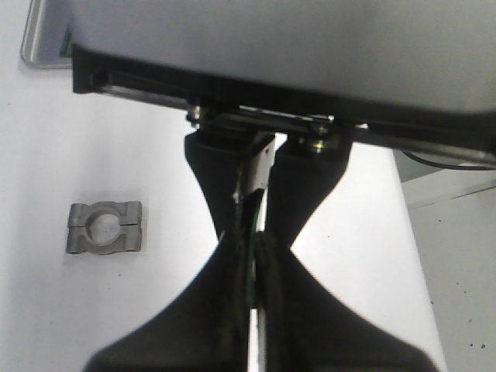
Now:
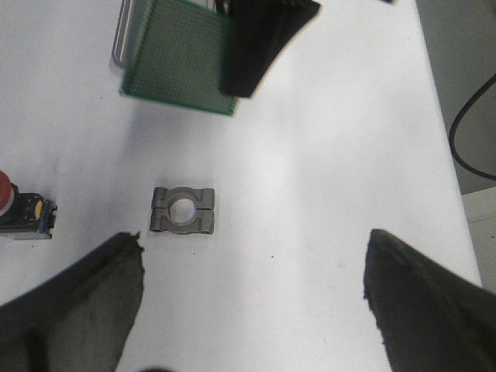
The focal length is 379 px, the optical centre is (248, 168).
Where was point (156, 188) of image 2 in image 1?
[73, 204]
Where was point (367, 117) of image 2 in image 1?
hidden
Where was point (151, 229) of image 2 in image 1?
[68, 252]
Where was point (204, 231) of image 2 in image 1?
[130, 249]
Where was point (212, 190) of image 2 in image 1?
[139, 202]
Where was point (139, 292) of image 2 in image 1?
on the gripper
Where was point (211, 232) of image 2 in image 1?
[137, 249]
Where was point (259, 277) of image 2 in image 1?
hidden
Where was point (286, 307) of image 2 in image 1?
hidden
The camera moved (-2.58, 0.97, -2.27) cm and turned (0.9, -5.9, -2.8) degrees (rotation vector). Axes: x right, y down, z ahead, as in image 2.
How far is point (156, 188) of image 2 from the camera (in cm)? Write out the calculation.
In image 1: (73, 204)
Lens distortion: small
With the camera's turn undone = (73, 204) rotated by (-0.9, 5.9, 2.8) degrees = (117, 201)
Shift in x = 117 - 156 = -39 px
Pixels from centre = 117 - 248 = -131 px
Depth = (focal length * move right - pixels from centre * move ahead) / shift = (379 * (-2.58) - (-131) * (-2.27)) / (-39) = (-977.82 - 297.37) / (-39) = -1275.19 / (-39) = 32.7 cm
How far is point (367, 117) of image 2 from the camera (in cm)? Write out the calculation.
In image 1: hidden, so can't triangulate
Depth by eye ~ 36.7 cm
